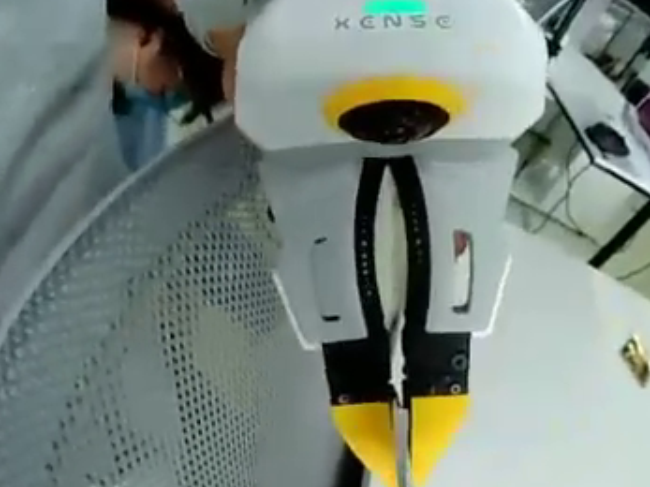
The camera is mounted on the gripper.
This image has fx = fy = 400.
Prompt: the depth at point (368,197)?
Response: 12.4 cm

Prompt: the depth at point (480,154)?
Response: 10.5 cm

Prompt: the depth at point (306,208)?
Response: 12.3 cm

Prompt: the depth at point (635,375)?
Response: 36.7 cm

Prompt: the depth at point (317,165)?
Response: 11.7 cm

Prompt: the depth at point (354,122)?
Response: 7.5 cm

